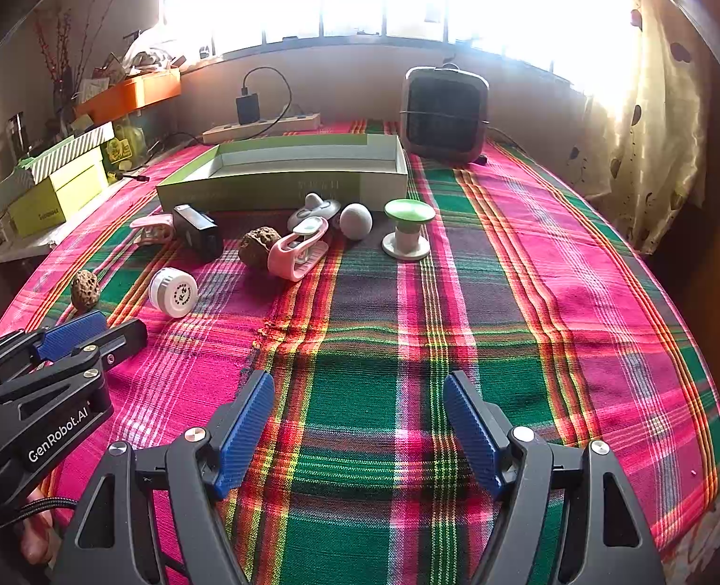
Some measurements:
As far as I can tell, the point at 400,300 is 16.3 cm from the camera.
In camera coordinates, the point at 280,303 has a depth of 16.1 cm.
Comparing the point at 154,176 with the point at 514,329, the object at greater depth is the point at 154,176.
The point at 294,511 sits 8.2 cm from the camera.
Looking at the point at 515,304 and the point at 423,74, the one further back is the point at 423,74.
Between the point at 280,303 and the point at 294,511, the distance is 11.0 cm.
